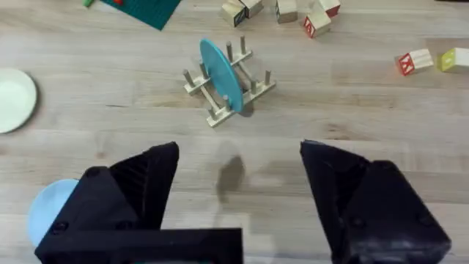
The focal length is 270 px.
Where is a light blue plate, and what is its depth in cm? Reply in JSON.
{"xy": [51, 199], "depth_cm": 42.1}
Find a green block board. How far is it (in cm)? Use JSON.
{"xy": [152, 11], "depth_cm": 48.7}
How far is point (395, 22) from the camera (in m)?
0.468
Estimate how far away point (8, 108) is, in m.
0.459
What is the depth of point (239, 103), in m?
0.370
